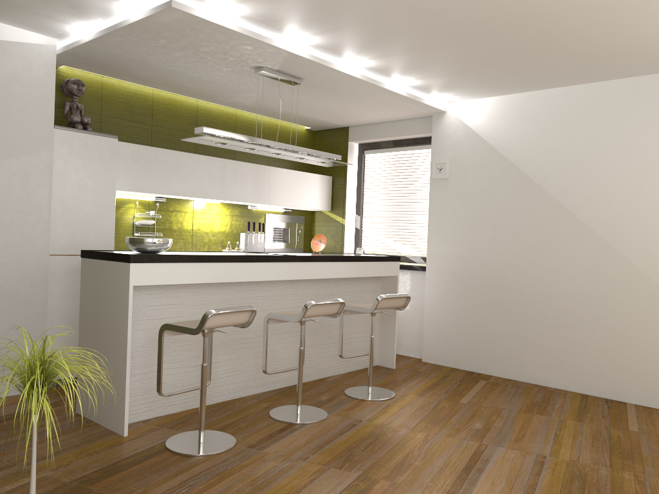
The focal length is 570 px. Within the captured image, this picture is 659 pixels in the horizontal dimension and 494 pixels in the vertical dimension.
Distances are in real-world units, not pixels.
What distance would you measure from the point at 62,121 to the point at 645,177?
196 inches

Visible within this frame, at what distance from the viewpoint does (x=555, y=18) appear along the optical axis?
3.67 m

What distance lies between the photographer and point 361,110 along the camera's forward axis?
20.1 feet

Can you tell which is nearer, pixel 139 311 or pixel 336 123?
pixel 139 311

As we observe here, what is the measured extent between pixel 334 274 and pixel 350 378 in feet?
3.35

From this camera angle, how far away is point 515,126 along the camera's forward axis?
5.50 metres

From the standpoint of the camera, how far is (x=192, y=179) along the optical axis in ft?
18.4

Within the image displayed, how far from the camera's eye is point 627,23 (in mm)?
3697

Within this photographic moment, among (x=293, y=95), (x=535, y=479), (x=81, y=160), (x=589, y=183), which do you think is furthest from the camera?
(x=293, y=95)

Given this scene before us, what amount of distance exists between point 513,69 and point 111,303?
364cm

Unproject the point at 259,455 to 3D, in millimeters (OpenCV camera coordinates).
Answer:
(-407, 1217, 3325)

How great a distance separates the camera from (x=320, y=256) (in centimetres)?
483

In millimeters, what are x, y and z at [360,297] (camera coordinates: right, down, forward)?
(300, 496, 5607)

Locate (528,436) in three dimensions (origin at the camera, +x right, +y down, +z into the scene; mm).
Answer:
(1346, 1281, 3857)

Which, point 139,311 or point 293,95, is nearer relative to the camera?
point 139,311

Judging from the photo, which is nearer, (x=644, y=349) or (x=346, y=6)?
(x=346, y=6)

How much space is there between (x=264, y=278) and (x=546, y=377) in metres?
2.82

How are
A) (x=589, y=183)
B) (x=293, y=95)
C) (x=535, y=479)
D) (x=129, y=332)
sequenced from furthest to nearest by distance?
(x=293, y=95)
(x=589, y=183)
(x=129, y=332)
(x=535, y=479)

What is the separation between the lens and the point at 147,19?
3736 millimetres

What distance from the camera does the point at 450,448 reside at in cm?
357

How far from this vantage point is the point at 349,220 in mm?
7097

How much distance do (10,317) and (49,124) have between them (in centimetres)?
150

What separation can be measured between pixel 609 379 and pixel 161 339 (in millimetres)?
3770
